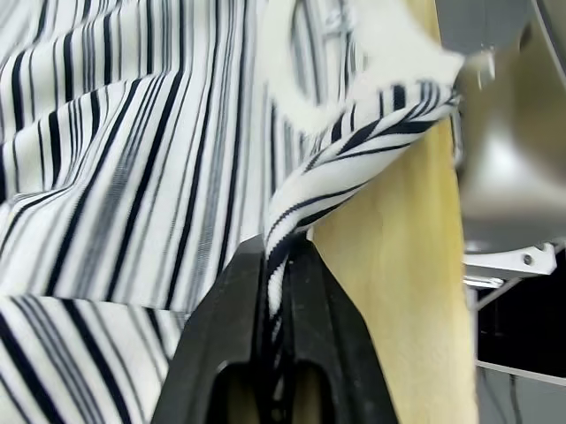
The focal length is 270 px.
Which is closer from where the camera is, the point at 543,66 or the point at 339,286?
the point at 339,286

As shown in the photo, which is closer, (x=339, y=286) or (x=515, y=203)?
(x=339, y=286)

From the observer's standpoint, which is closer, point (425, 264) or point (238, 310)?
point (238, 310)

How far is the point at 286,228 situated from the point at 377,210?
79 mm

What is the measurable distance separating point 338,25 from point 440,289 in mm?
151

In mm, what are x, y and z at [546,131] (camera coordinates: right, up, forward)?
(108, 39, 109)

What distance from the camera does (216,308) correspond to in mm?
60

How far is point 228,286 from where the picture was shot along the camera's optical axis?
0.064 m

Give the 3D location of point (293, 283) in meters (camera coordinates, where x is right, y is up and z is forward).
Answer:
(0.002, -0.014, 0.064)

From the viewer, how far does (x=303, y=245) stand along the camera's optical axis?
0.071 meters

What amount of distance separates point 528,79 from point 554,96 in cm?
1.4

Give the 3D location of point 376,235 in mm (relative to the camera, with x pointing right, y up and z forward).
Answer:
(45, -4, 132)

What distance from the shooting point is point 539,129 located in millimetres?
112

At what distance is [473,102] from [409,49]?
4.4 centimetres

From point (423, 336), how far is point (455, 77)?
0.440 feet

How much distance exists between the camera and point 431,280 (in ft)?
0.417

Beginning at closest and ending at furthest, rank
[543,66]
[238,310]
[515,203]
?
[238,310]
[543,66]
[515,203]

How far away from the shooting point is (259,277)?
65 mm

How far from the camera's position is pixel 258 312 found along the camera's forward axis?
6.0cm

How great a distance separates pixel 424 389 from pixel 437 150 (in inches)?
4.53

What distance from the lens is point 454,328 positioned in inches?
4.78

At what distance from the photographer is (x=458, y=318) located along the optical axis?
0.402ft

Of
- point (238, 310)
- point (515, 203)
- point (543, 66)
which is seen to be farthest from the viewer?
point (515, 203)
